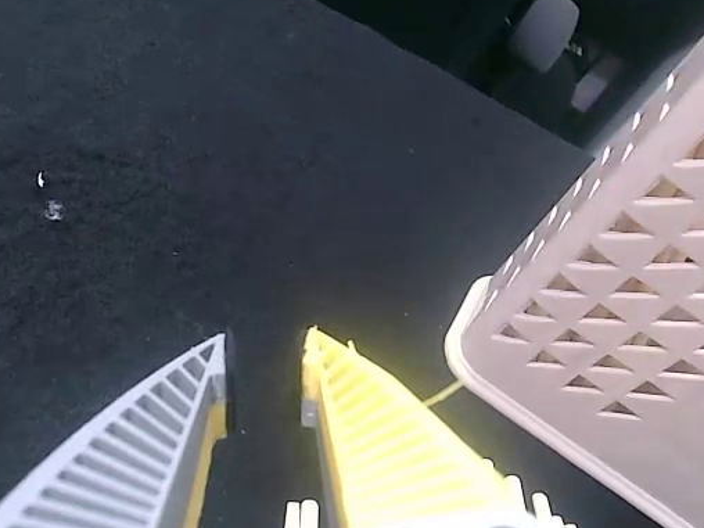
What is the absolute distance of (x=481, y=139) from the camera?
394 millimetres

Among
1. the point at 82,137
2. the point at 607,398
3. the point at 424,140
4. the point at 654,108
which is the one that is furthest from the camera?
the point at 424,140

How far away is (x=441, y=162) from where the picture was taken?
361mm

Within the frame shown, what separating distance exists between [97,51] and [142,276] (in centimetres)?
13.8

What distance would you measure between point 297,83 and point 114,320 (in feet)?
0.626

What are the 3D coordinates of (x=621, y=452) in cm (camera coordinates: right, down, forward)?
(10.2, 7.1, 25.1)

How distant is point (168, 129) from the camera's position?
28.9cm

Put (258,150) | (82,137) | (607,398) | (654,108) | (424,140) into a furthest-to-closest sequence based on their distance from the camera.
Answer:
1. (424,140)
2. (258,150)
3. (82,137)
4. (607,398)
5. (654,108)

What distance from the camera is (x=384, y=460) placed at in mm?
101

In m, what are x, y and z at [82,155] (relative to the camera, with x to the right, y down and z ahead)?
(-0.114, -0.046, 0.259)

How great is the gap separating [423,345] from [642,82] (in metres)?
0.953

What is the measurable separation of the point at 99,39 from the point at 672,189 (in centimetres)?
26.7

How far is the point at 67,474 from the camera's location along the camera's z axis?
0.301ft

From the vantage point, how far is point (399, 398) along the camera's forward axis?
0.370 ft

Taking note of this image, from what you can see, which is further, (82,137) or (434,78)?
(434,78)

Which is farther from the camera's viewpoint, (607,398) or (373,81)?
(373,81)

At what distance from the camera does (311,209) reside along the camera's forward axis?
0.294 metres

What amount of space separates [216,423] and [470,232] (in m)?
0.228

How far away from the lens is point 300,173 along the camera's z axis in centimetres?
30.7

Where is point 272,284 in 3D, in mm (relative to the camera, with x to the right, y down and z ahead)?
(-33, 9, 257)

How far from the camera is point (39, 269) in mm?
218

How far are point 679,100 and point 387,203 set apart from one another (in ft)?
0.509

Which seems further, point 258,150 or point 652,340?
point 258,150
